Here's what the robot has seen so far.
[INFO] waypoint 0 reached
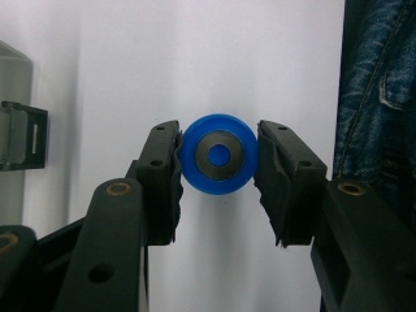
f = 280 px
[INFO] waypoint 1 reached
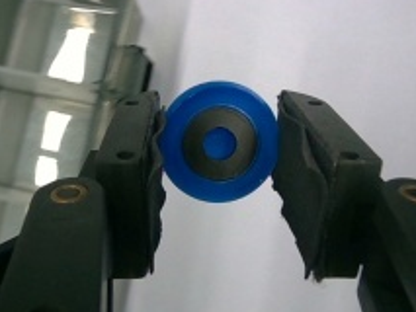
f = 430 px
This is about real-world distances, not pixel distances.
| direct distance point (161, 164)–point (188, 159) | 1.0 centimetres |
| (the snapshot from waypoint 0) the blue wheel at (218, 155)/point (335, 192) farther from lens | the blue wheel at (218, 155) |
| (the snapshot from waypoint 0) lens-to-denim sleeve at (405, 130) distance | 15.7 centimetres |
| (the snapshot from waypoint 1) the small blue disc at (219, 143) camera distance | 9.3 centimetres |
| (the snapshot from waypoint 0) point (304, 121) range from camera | 13.4 centimetres |
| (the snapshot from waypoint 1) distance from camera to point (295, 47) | 19.8 centimetres |
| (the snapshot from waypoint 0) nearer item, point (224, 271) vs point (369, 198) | point (369, 198) |
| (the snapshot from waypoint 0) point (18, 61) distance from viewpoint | 12.2 centimetres |
